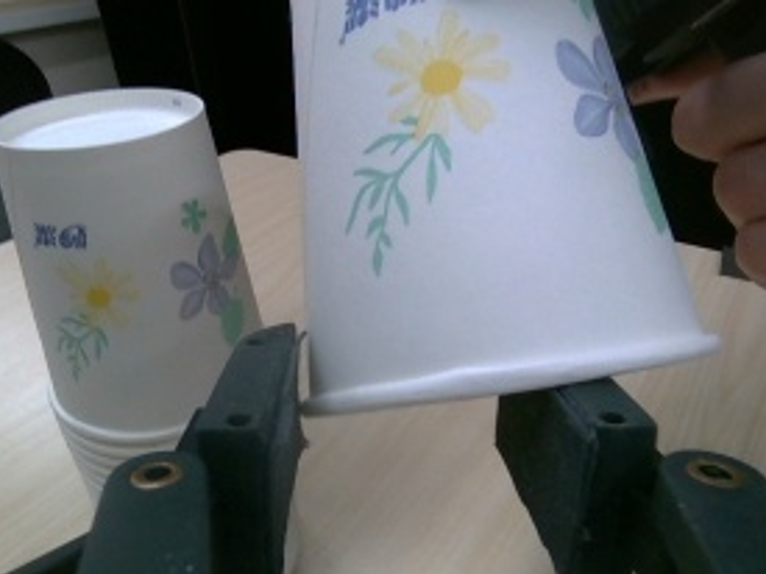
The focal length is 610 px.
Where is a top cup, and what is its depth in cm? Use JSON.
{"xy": [107, 160], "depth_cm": 13.6}
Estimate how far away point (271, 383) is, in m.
0.09
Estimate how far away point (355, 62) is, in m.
0.09
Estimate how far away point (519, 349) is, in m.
0.08
